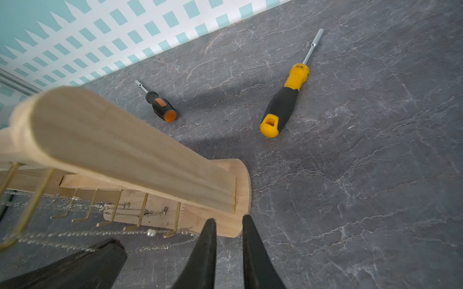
For the arm to point straight at the yellow-and-black screwdriver at pixel (280, 107), its up/down shift in the gripper's own frame is 0.03 m up.
Counting only the direction the gripper points, the orange-black nut driver at pixel (163, 108) is ahead of the jaw tips by 0.23 m.
The lateral move that lines the hand up with the orange-black nut driver at pixel (163, 108) is 0.12 m left.
Measured along the approach axis, the fingertips are short of the yellow-and-black screwdriver at pixel (280, 107) by 0.15 m.
The left-right offset of the yellow-and-black screwdriver at pixel (280, 107) with respect to the end effector is 0.07 m right.
